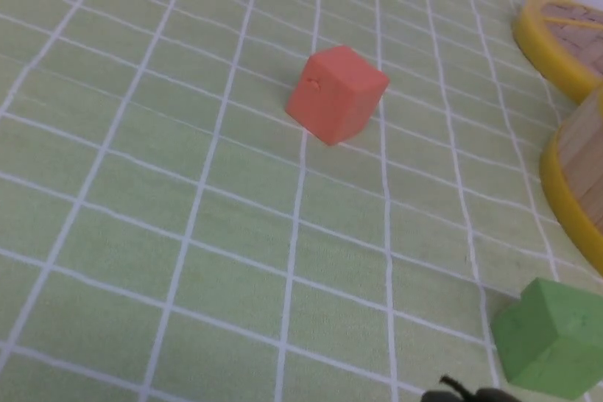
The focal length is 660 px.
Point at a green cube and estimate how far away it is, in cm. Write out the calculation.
Position in the image: (555, 332)
Edge pixels: (521, 295), (592, 387)
Span in pixels = sqrt((592 - 521)**2 + (387 - 295)**2) = 116 px
Real span ~ 5.0 cm
Depth = focal length * real span / span in pixels = 660 * 5.0 / 116 = 28.4 cm
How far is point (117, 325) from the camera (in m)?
0.255
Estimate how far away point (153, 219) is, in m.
0.300
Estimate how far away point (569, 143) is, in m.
0.418
